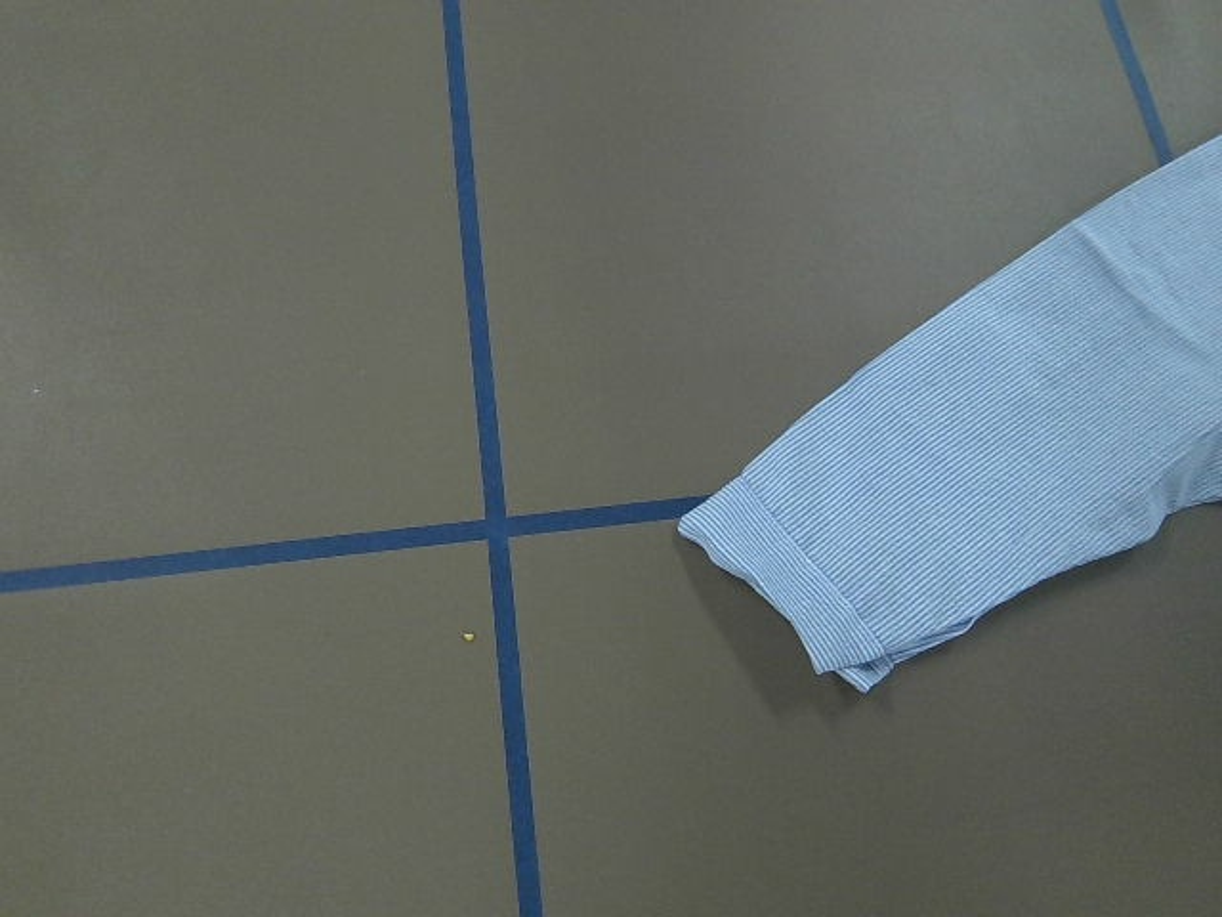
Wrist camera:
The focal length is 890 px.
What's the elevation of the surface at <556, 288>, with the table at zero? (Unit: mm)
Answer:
0 mm
